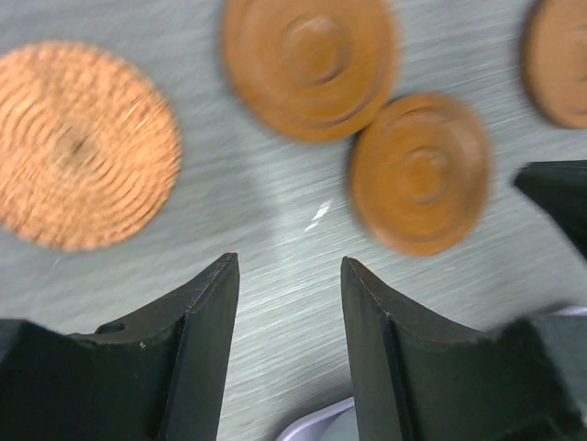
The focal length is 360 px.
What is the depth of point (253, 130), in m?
0.22
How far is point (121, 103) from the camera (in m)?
0.19
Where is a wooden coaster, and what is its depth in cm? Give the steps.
Location: (90, 152)
Endpoints: (90, 47), (90, 249)
Span in the image = 249 - 47 = 202 px
True span ≈ 10.7 cm
Distance from the camera = focal length × true span / span in the image = 360 × 10.7 / 202 = 19.1 cm
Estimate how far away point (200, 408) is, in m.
0.09
